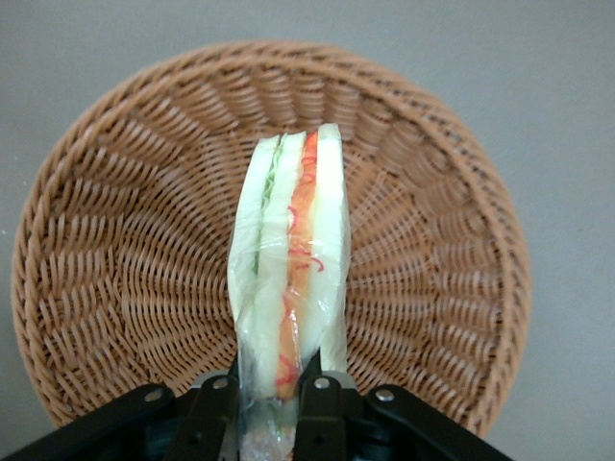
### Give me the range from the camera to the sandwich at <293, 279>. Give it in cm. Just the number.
14.7

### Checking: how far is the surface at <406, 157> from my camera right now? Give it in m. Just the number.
0.221

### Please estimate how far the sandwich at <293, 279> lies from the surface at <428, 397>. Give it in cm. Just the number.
15.2

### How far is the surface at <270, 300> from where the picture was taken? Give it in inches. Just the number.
5.7

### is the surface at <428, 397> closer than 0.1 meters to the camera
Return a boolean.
false

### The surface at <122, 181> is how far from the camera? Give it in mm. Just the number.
229

